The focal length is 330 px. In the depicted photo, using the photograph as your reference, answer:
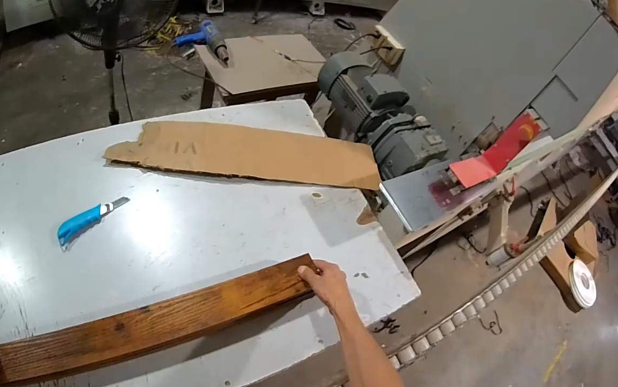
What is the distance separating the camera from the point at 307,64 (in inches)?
56.45

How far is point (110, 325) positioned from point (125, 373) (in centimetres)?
9.5

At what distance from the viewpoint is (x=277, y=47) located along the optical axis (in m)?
1.45

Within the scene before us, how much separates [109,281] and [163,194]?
239mm

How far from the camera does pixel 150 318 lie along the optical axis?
1.659ft

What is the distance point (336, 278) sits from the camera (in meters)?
0.60

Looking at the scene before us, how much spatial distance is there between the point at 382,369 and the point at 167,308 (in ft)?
1.23

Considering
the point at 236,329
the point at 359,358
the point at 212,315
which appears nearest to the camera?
the point at 359,358

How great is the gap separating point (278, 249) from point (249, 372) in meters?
0.28

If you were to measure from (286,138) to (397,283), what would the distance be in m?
0.48

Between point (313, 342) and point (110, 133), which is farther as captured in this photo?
point (110, 133)

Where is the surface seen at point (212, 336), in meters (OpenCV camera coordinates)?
(-0.191, 0.273, 0.585)

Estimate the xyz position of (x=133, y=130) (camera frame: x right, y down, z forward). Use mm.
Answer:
(-467, -163, 782)

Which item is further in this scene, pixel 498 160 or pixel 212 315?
pixel 498 160

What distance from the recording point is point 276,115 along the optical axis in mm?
976

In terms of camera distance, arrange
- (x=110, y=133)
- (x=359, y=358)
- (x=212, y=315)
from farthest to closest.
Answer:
(x=110, y=133), (x=212, y=315), (x=359, y=358)

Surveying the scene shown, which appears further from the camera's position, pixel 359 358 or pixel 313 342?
pixel 313 342

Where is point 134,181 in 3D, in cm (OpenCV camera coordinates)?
(-41.3, -2.9, 71.0)

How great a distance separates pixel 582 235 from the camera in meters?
2.46

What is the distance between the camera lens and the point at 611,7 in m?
1.30

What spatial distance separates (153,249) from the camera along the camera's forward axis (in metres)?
0.65

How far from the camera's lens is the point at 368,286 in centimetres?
76.0

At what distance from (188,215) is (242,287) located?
219mm
